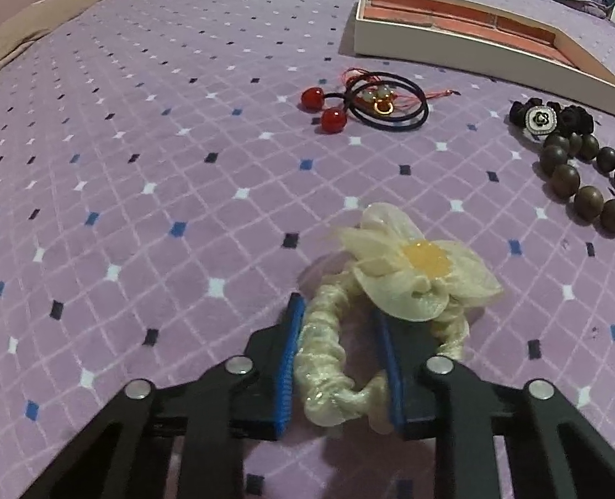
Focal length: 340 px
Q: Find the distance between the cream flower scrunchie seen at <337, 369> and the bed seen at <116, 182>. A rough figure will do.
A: 15 centimetres.
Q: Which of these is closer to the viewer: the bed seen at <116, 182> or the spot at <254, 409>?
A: The spot at <254, 409>.
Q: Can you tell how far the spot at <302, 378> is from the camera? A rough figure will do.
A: 9 centimetres.
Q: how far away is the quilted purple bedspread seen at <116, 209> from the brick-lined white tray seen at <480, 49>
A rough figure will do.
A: 31 centimetres.
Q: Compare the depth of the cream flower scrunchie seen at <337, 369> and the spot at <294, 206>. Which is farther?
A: The spot at <294, 206>.
